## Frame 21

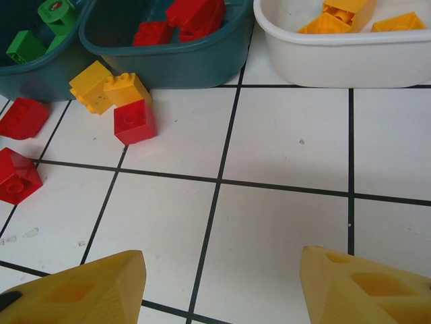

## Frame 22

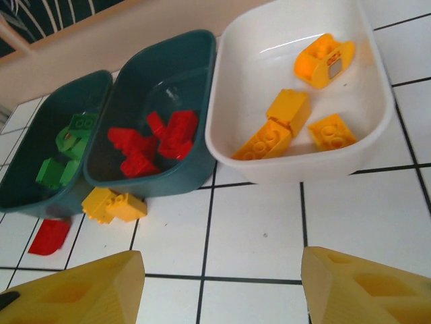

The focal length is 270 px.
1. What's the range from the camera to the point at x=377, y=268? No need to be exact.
3 inches
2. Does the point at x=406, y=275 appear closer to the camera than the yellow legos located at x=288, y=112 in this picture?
yes
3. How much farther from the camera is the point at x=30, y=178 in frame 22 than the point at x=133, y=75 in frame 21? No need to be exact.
7 inches
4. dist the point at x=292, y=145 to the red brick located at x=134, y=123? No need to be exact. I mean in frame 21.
5 inches
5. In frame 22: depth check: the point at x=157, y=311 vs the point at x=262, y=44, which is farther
the point at x=262, y=44
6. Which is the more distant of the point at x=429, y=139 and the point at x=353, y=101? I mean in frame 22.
the point at x=353, y=101
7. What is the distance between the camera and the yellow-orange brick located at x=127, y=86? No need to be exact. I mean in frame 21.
10 inches
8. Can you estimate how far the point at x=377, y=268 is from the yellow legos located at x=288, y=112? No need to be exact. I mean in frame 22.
9 inches
